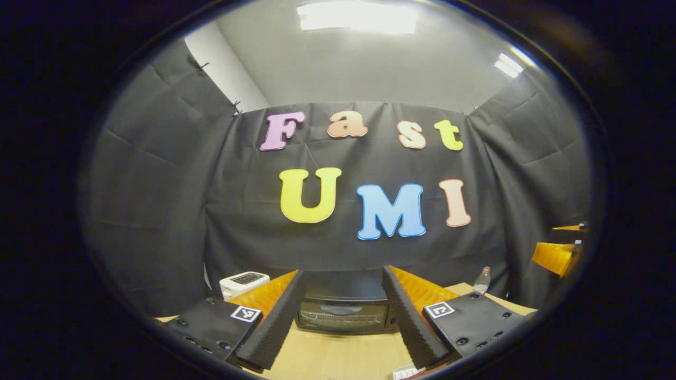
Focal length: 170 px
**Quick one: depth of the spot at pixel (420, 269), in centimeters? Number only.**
71.9

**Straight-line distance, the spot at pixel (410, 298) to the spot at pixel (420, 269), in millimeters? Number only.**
832

